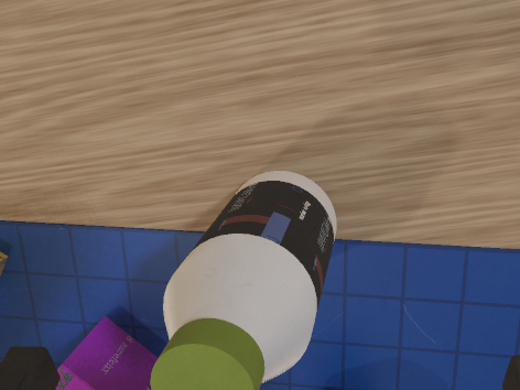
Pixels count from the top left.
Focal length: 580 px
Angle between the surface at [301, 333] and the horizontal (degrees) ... 62 degrees
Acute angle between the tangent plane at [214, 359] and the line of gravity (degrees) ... 90 degrees
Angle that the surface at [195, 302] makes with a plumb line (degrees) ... 28 degrees
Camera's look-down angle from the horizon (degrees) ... 66 degrees
